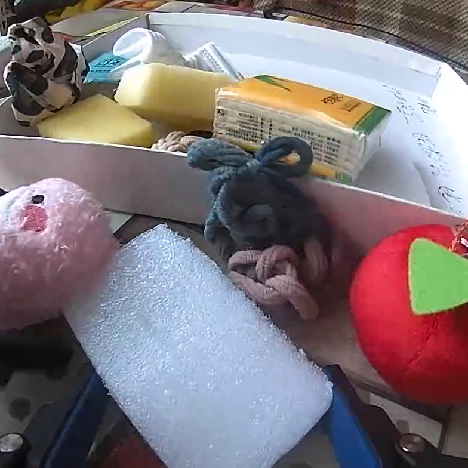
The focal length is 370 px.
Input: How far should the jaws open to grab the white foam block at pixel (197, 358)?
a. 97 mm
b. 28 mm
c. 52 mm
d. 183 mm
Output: c
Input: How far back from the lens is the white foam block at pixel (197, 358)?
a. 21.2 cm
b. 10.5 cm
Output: b
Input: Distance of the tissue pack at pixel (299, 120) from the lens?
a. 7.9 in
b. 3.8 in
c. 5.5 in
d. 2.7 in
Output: c
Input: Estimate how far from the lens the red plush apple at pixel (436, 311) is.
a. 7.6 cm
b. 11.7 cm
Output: a
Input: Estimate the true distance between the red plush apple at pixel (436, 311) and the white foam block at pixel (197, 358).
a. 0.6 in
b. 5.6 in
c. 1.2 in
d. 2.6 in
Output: d
